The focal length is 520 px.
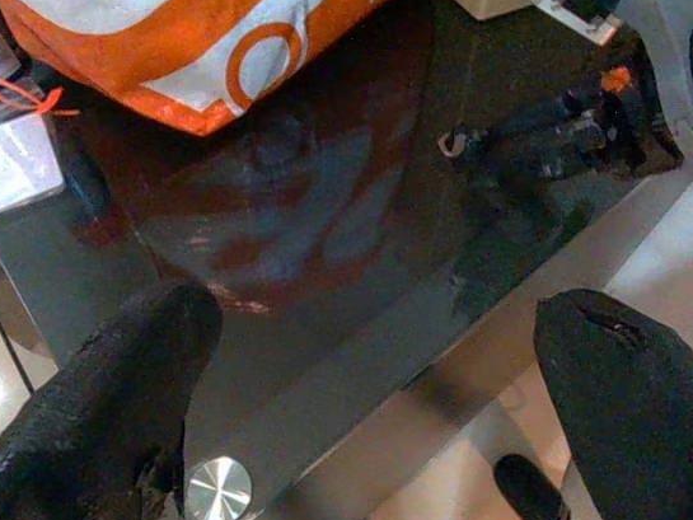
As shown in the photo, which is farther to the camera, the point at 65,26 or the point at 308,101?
the point at 308,101

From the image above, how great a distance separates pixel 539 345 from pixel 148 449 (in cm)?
7.4

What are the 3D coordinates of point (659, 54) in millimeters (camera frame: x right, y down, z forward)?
(120, -79, 204)

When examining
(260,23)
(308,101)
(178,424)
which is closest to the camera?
(178,424)

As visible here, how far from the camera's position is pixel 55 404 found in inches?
2.40

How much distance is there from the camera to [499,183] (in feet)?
1.008

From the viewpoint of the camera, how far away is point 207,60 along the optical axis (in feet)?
0.963

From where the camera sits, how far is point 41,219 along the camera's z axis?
0.305 m

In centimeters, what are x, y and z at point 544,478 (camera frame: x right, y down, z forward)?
(27.3, 30.2, 70.9)

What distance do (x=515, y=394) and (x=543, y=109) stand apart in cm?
60.7

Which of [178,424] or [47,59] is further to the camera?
[47,59]

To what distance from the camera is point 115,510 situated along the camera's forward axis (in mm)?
64

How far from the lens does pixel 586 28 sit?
225mm

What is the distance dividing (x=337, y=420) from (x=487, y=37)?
296mm

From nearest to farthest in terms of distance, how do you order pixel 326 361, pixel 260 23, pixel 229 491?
pixel 229 491, pixel 326 361, pixel 260 23

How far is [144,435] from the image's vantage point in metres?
0.070

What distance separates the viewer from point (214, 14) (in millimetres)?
277

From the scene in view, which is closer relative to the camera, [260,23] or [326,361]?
[326,361]

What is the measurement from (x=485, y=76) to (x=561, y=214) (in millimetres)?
120

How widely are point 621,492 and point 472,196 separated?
0.797ft

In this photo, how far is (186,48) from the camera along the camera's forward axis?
0.931ft

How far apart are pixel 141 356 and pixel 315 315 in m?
0.201

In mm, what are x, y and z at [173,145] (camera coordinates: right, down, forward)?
(-112, -73, 333)
